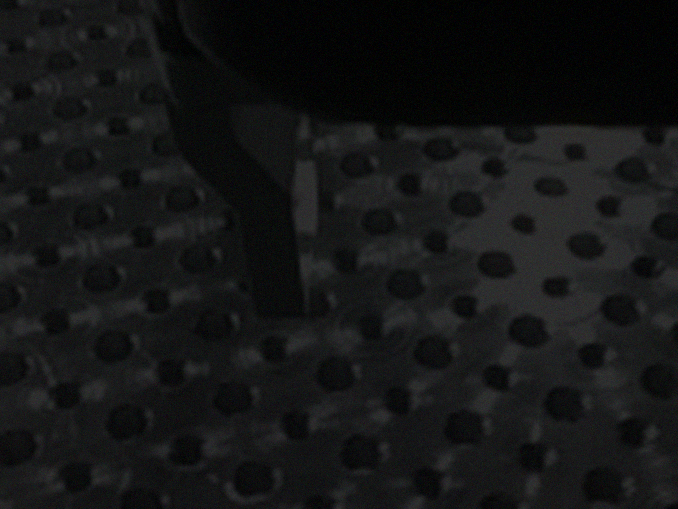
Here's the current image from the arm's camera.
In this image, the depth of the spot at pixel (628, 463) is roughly 23.8 cm.
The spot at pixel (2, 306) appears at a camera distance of 28.0 cm.
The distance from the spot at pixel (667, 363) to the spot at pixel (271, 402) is 7.7 cm.
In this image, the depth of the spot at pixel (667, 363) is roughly 25.5 cm.
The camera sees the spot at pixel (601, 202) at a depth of 29.0 cm.
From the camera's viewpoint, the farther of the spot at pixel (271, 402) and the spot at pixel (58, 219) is the spot at pixel (58, 219).
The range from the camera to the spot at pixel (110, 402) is 25.6 cm.
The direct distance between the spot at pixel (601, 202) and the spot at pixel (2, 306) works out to 13.0 cm.
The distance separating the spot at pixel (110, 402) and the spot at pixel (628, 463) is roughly 9.8 cm.
